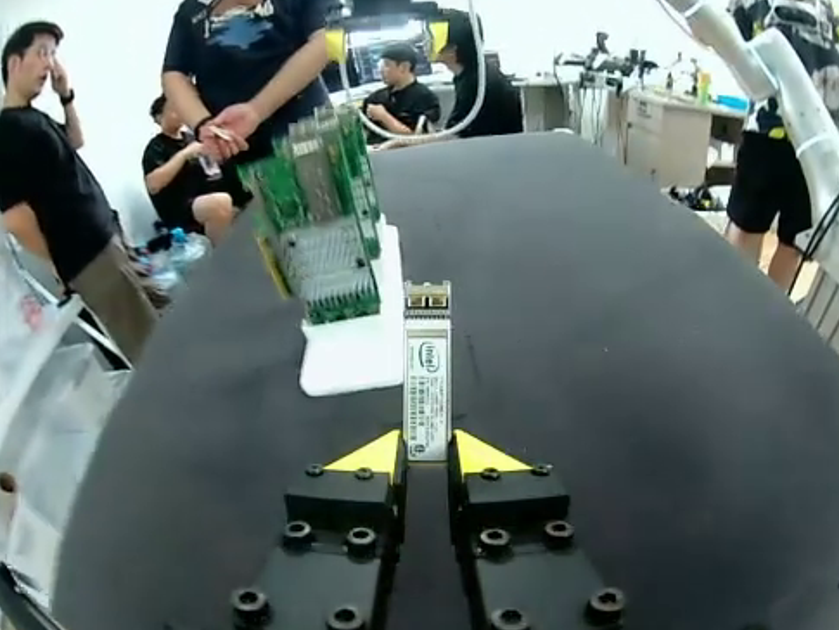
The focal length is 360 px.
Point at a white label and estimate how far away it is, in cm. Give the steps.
Location: (426, 350)
Opposite edges: (426, 333), (426, 459)
Apparent size = 459 - 333 = 126 px
Real size ≈ 3.9 cm
Distance = focal length * real size / apparent size = 360 * 3.9 / 126 = 11.1 cm
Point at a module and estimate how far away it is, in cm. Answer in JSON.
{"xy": [313, 189], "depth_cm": 19.0}
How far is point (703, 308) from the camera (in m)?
0.246
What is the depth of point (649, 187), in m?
0.444
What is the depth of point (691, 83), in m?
1.959
